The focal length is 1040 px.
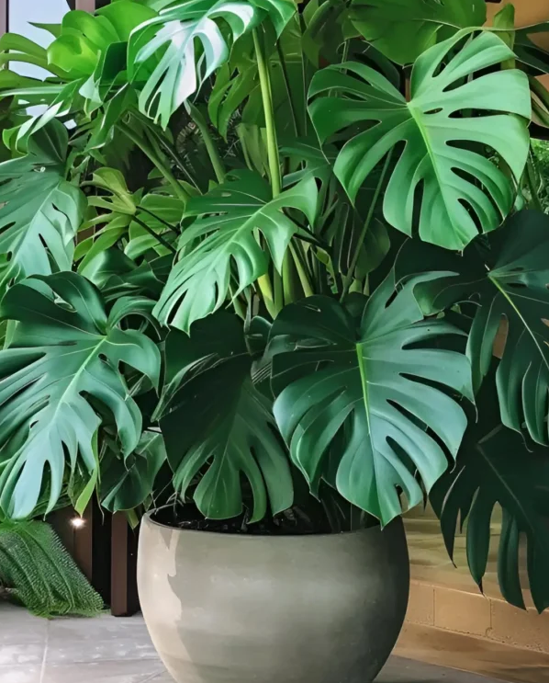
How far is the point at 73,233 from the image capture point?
6.80 feet

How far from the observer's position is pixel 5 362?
74.4 inches

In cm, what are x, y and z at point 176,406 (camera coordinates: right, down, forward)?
(-18, 12, 190)

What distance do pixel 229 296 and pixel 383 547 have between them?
612 millimetres

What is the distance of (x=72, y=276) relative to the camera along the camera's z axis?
192 centimetres

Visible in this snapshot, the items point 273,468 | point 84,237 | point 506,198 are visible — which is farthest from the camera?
point 84,237

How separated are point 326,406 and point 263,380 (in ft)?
0.96

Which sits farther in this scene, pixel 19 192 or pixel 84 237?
pixel 84 237

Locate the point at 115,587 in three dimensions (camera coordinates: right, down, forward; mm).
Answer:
(-461, 711, 3040)

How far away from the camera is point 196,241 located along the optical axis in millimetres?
2002

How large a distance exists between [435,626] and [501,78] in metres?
1.59

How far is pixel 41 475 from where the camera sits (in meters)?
1.74

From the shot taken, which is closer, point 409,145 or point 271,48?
point 409,145

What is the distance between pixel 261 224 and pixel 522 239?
0.48 meters

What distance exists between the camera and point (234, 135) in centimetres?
280

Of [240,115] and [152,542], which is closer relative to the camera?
[152,542]

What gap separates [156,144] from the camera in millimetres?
2277

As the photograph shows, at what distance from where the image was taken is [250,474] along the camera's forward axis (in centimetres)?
194

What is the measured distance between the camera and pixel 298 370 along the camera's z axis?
5.85 feet

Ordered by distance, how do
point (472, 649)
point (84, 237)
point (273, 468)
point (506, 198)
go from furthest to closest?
point (84, 237)
point (472, 649)
point (273, 468)
point (506, 198)

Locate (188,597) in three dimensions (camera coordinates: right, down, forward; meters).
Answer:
(-0.17, 0.50, 2.04)

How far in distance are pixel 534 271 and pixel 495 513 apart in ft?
2.74

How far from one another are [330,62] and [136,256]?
2.07 ft
